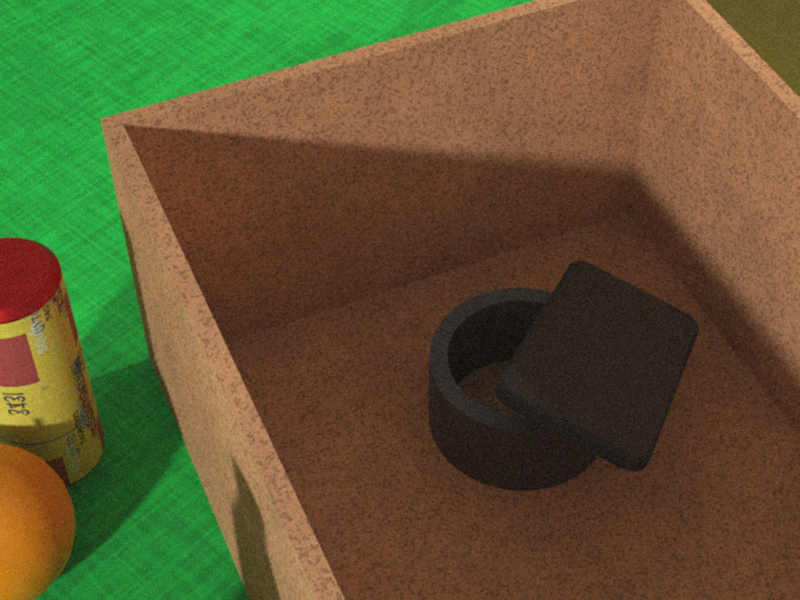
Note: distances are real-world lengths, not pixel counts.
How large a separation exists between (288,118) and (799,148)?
24.0cm

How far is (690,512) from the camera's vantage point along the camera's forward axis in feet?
2.347

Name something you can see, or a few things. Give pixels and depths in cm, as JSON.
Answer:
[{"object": "can", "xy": [44, 365], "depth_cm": 66.2}]

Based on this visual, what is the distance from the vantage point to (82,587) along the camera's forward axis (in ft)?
2.270

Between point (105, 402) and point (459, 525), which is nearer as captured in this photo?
point (459, 525)

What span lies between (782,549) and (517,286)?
0.691 feet

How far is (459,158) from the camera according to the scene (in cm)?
76.6

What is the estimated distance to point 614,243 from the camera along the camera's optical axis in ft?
2.761

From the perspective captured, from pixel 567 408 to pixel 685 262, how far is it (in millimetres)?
199

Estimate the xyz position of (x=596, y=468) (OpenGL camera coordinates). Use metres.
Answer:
(0.099, -0.085, -0.734)

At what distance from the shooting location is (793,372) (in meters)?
0.734

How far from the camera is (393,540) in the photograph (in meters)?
0.705

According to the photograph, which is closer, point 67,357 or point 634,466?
point 634,466

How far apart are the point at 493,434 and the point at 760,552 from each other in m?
0.141

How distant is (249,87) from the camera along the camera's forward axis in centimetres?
67.7

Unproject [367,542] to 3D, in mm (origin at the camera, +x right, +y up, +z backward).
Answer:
(-16, -118, -705)

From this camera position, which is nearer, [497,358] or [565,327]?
[565,327]

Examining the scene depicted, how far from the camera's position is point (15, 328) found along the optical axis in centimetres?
63.7
